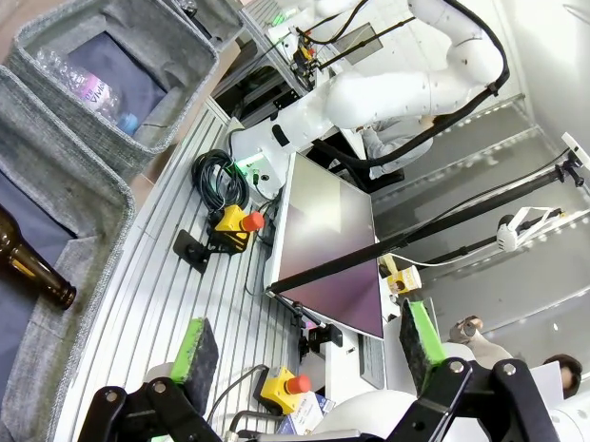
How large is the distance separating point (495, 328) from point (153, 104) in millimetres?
2722

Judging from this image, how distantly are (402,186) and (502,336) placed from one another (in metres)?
1.942

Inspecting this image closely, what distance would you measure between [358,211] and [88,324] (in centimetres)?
108.2

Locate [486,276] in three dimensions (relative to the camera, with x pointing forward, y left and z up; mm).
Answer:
(2555, -1603, -454)

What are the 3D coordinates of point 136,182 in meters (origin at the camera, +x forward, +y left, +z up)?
(0.422, 0.209, 0.052)

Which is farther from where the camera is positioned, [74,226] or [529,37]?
[529,37]

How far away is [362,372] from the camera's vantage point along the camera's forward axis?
2.822ft

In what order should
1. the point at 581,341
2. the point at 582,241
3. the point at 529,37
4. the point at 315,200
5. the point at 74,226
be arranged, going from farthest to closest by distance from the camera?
the point at 529,37 → the point at 582,241 → the point at 581,341 → the point at 315,200 → the point at 74,226

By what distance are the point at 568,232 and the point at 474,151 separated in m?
1.382

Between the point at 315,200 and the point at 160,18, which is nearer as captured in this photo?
the point at 160,18

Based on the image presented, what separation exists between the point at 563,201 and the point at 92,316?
326.0 cm

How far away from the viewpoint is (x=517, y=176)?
2813 mm

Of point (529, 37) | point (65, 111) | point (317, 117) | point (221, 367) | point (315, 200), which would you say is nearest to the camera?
point (65, 111)

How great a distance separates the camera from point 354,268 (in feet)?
3.280

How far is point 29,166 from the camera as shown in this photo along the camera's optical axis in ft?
0.910

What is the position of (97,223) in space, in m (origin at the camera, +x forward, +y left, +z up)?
(0.326, 0.210, -0.002)

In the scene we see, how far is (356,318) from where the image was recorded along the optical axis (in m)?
0.888

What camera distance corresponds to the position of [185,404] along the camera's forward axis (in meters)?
0.096

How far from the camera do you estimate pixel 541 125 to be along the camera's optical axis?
9.565 ft

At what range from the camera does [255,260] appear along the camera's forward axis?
2.725 feet

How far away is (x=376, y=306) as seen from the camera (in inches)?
38.56

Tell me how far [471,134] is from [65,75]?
3834 mm

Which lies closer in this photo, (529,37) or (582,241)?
(582,241)
